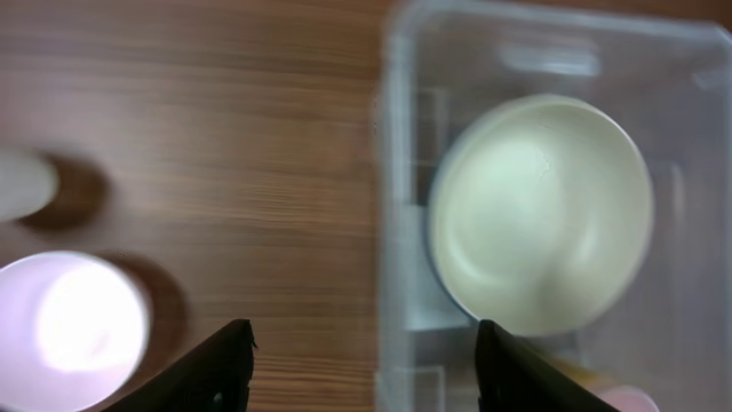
Input: Sideways, where's the pink bowl near [71, 330] compared to the fingertips?
Output: Left by 248 mm
Input: Give the horizontal offset in the image from the fingertips to the blurred small cup.
Output: Left by 247 mm
Input: In the direction the gripper is pointing, how far off is the blurred small cup?
Output: 174 mm
Input: What is the Euclidean distance from the gripper fingertips to the cream bowl near [540, 214]?
Output: 312 mm
